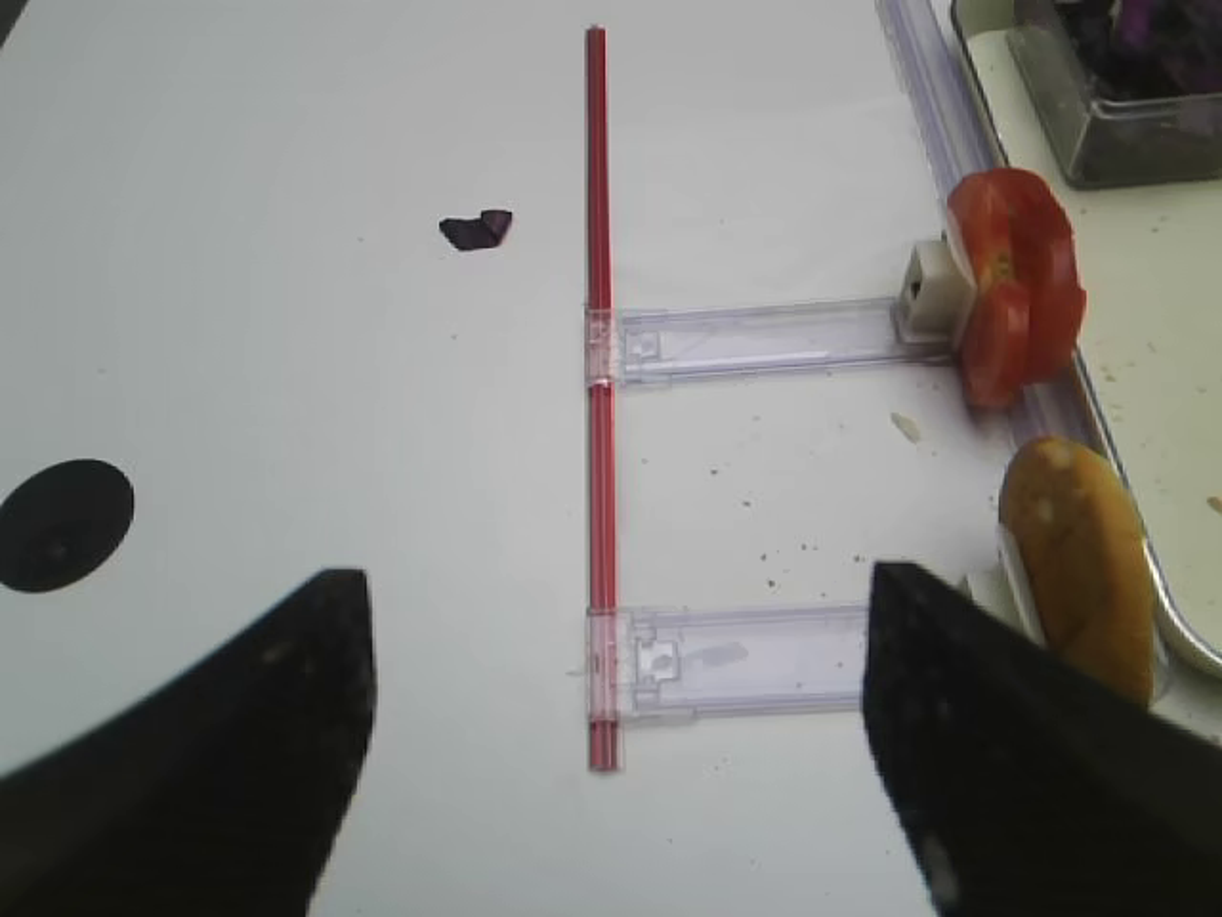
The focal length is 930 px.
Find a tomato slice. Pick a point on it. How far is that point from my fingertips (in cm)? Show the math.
Where the fingertips would meet: pixel (621, 630), depth ≈ 12.1 cm
Tomato slice: pixel (990, 352), depth ≈ 34.3 cm
Forward = object depth - fingertip depth = 34.3 - 12.1 = 22.2 cm
Right of the fingertips ≈ 13.7 cm
Down from the fingertips ≈ -5.1 cm
Total distance = sqrt(forward^2 + right^2 + down^2) = sqrt(22.2^2 + 13.7^2 + (-5.1)^2) = 26.6 cm
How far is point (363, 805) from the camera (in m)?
0.316
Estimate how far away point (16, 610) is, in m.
0.368
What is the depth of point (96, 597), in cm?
36.8
